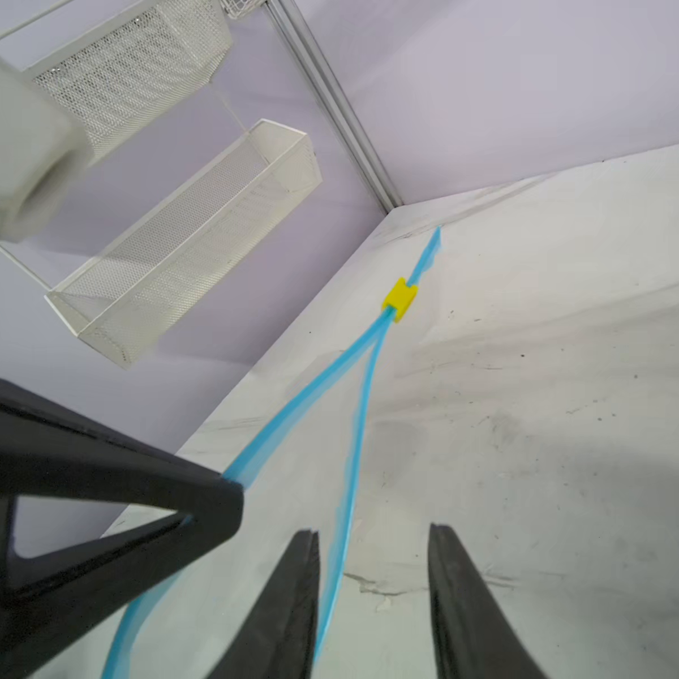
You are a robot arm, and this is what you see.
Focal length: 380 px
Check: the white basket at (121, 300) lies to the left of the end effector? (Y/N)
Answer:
Y.
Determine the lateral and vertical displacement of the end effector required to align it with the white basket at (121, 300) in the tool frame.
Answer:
Left by 23.8 cm, then down by 5.7 cm.
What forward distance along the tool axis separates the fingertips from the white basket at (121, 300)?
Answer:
28.3 cm.
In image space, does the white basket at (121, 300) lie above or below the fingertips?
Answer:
Above.
